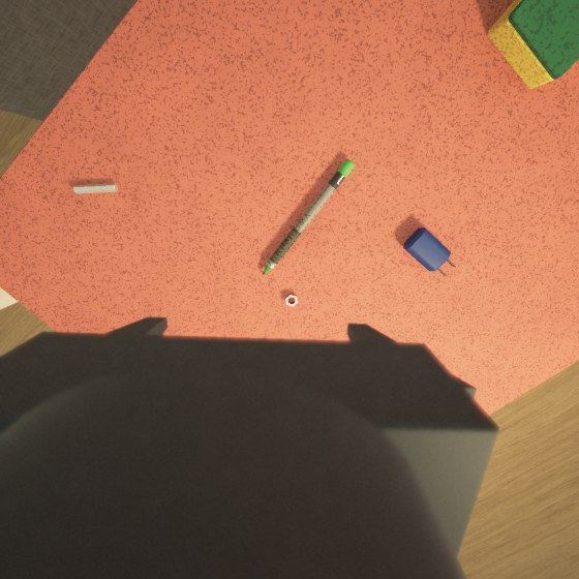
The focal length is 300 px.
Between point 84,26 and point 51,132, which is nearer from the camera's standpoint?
point 51,132

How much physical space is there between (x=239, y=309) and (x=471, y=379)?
1.010 feet

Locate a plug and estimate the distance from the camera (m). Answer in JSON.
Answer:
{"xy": [427, 250], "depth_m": 0.311}

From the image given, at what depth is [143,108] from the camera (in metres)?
0.281

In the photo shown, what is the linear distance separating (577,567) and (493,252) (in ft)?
8.587

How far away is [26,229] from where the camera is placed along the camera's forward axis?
1.038 ft

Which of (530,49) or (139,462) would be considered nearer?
(139,462)

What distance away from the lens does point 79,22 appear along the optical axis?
0.562 metres

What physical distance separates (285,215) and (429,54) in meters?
0.191

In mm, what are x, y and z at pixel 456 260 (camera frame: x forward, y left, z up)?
(332, -184, 33)

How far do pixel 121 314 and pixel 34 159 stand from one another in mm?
175

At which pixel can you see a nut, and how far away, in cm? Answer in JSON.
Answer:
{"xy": [291, 296], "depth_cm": 33.7}

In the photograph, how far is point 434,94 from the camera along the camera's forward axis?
0.280 m

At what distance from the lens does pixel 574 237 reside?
12.80 inches

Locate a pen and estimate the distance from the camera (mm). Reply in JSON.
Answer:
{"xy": [309, 214], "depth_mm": 304}

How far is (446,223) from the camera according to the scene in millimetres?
319

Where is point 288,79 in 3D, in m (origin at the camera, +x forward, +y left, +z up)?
(0.274, 0.000, 0.192)

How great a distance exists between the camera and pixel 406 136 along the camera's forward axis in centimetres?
29.1

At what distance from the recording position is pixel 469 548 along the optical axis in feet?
5.523
